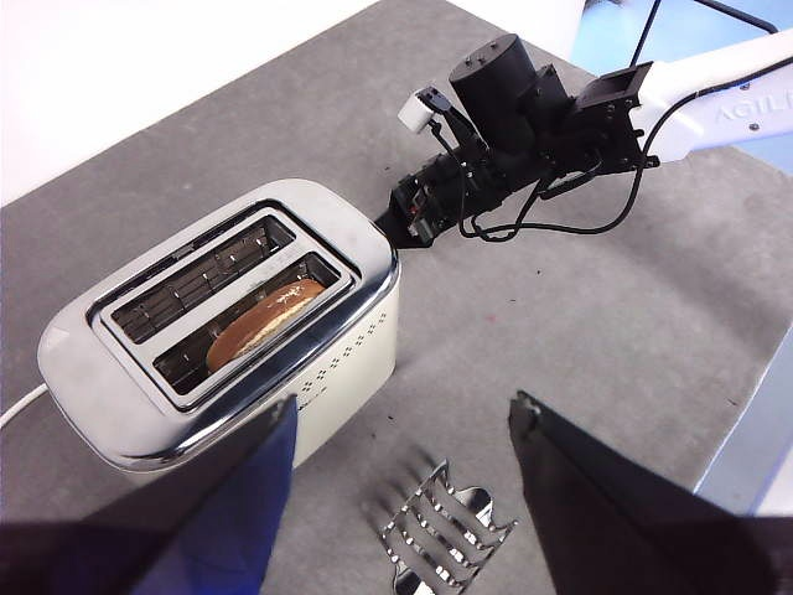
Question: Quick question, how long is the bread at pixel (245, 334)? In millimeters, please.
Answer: About 97 mm.

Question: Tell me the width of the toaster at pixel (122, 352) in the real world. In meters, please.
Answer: It measures about 0.245 m.

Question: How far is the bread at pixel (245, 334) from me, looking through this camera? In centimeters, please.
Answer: About 39.5 cm.

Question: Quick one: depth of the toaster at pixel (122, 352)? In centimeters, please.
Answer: Looks like 38.2 cm.

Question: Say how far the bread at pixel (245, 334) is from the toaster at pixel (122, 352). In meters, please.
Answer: roughly 0.081 m

